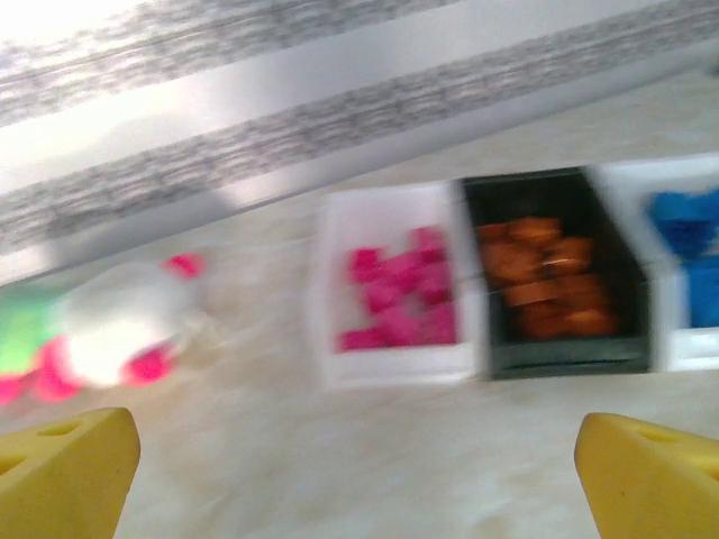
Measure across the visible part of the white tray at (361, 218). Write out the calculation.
Actual size: about 12.8 cm
Opposite edges: (309, 290), (482, 280)
Size in pixels = sqrt((482 - 309)^2 + (290 - 280)^2) = 173 px
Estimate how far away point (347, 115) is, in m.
0.529
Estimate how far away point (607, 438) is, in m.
0.084
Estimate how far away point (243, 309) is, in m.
0.442
